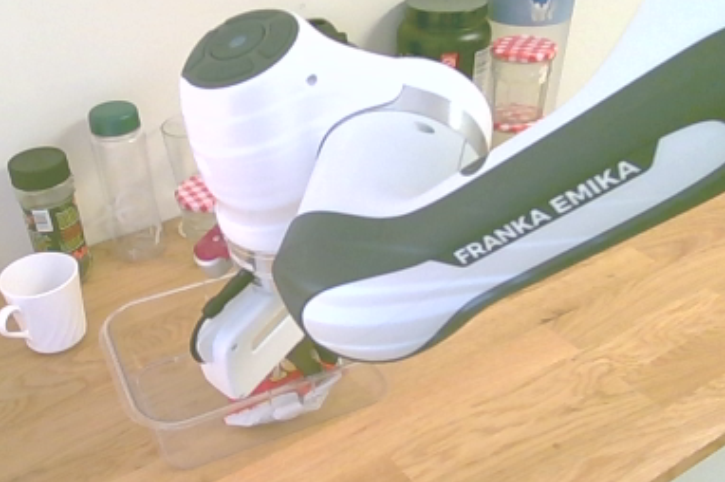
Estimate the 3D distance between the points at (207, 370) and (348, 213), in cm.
22.6
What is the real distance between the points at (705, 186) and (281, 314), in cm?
31.7
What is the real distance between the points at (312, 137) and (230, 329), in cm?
15.4
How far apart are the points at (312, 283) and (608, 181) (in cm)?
13.9
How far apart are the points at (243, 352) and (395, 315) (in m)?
0.195
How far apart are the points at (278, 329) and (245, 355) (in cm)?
3.4
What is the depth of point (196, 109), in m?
0.413
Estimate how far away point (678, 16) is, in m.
0.263
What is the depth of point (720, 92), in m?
0.255
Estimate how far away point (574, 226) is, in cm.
30.7
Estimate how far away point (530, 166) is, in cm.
29.4
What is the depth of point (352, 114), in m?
0.410
